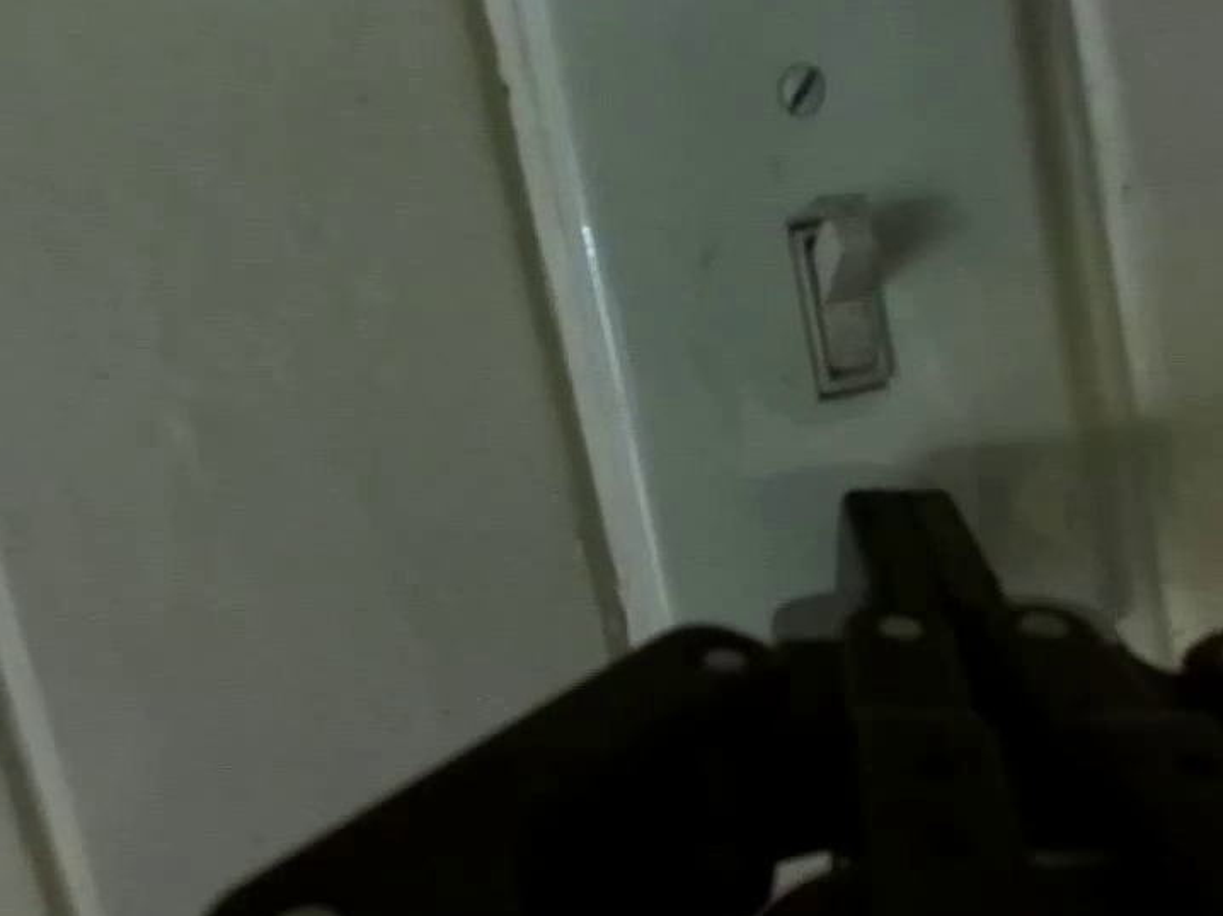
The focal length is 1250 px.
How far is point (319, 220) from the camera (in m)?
0.166
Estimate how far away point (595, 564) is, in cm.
17.8
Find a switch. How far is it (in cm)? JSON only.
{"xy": [847, 300], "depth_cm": 17.4}
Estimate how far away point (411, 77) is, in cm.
16.6
